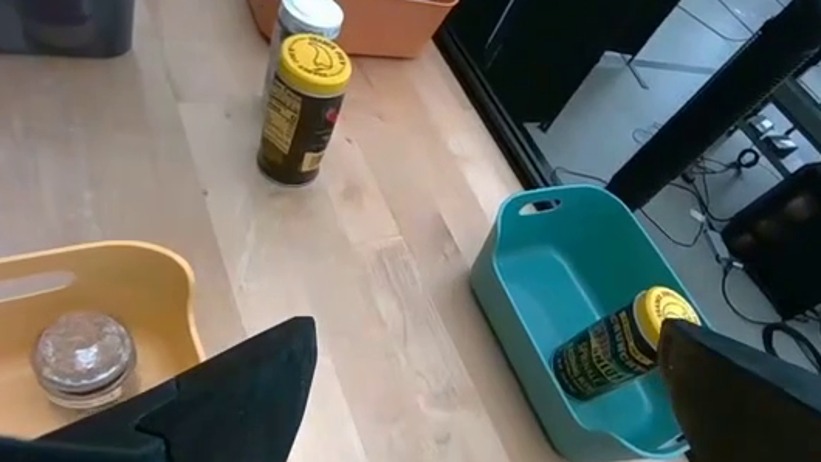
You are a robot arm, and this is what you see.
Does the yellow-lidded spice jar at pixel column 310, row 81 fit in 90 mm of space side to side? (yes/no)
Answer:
yes
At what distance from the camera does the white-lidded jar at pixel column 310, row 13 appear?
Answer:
around 0.354 m
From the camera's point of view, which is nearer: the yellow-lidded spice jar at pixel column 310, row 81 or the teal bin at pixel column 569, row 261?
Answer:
the yellow-lidded spice jar
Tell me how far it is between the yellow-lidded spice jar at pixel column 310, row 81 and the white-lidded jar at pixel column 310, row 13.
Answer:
around 0.070 m
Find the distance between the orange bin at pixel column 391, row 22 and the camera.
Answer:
around 0.497 m
